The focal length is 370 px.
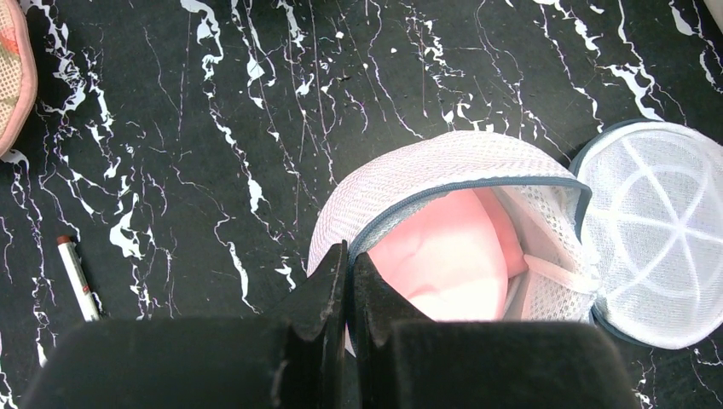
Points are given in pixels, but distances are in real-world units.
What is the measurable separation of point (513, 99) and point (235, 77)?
0.236 m

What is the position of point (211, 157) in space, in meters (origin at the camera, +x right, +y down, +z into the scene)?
(-0.124, -0.044, 0.320)

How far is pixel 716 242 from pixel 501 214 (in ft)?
0.540

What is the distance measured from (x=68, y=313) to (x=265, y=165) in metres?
0.221

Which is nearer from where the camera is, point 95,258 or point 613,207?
point 613,207

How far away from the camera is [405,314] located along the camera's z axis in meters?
0.079

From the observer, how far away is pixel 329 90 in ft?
1.026

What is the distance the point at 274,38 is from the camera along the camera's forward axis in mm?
320

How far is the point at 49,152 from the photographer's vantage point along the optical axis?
336 millimetres

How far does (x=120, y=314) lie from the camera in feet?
1.048

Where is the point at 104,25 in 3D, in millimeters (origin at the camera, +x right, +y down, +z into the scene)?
(-233, -170, 338)

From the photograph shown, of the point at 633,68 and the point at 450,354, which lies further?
the point at 633,68

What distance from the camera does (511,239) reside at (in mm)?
227

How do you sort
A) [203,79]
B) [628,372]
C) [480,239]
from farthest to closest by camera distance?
[203,79] → [628,372] → [480,239]

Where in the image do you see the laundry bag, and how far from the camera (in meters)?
(442, 158), 0.173 meters

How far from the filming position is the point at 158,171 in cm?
32.4

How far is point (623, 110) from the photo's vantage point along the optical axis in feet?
0.943

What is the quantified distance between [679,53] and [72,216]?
528mm
